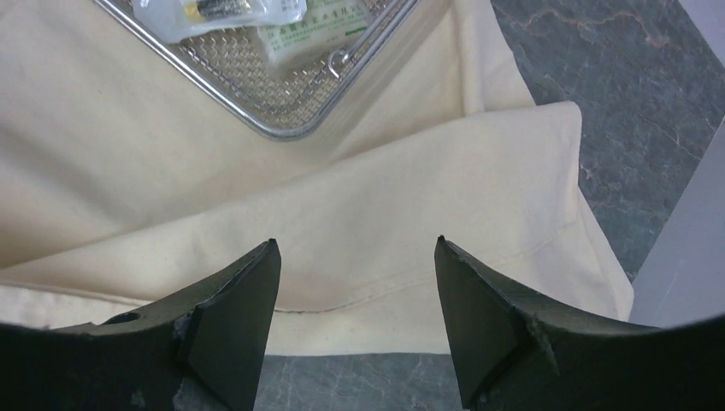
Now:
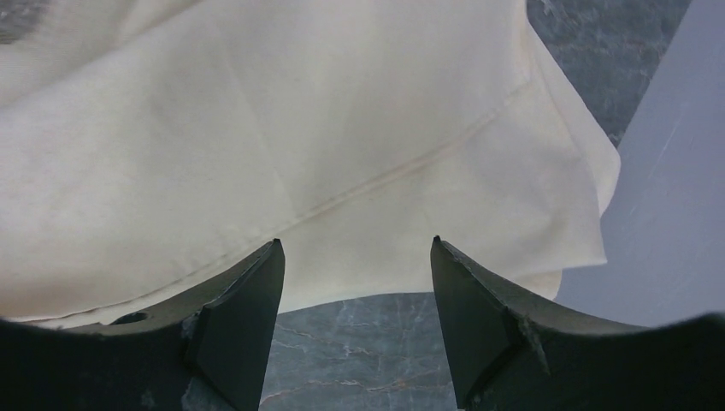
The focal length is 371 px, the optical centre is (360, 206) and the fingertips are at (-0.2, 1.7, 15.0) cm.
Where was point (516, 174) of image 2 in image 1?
[560, 285]
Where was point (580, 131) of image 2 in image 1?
[606, 263]
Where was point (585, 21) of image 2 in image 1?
[612, 189]
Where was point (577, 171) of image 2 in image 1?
[603, 293]
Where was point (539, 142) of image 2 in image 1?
[578, 265]
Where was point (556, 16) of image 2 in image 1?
[594, 182]
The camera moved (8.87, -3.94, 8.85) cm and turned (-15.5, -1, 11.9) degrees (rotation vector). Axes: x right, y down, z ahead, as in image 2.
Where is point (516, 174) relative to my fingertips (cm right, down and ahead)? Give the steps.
Match in image 1: (560, 285)
Lens distortion: small
Without the rotation = (560, 285) rotated by (15.5, 1, -11.9) degrees = (569, 141)
Disparity in x = 569 − 516 = 53 px
Pixels from centre = 569 − 360 = 209 px
Depth = (focal length × move right − pixels from centre × move ahead) ÷ disparity = (371 × 8.87 − 209 × 8.85) ÷ 53 = (3290.77 − 1849.65) ÷ 53 = 1441.12 ÷ 53 = 27.2 cm
Right of the camera = (x − centre x) × depth ÷ focal length = (516 − 360) × 27.2 ÷ 371 = 11.4 cm
Down from the camera = (y − centre y) × depth ÷ focal length = (174 − 206) × 27.2 ÷ 371 = -2.3 cm
Offset = (right, down, depth) − fingertips = (11.4, -2.3, 27.2) − (-0.2, 1.7, 15.0) = (11.6, -4.0, 12.2) cm
Between the fingers? no
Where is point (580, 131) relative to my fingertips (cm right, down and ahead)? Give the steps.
Match in image 1: (606, 263)
Lens distortion: small
Without the rotation = (606, 263) rotated by (15.5, 1, -11.9) degrees = (615, 109)
Disparity in x = 615 − 580 = 35 px
Pixels from centre = 615 − 360 = 255 px
Depth = (focal length × move right − pixels from centre × move ahead) ÷ disparity = (371 × 8.87 − 255 × 8.85) ÷ 35 = (3290.77 − 2256.75) ÷ 35 = 1034.02 ÷ 35 = 29.5 cm
Right of the camera ≈ 17.8 cm
Down from the camera ≈ -6.0 cm
Offset = (right, down, depth) − fingertips = (17.8, -6.0, 29.5) − (-0.2, 1.7, 15.0) = (18.0, -7.7, 14.5) cm
Between the fingers? no
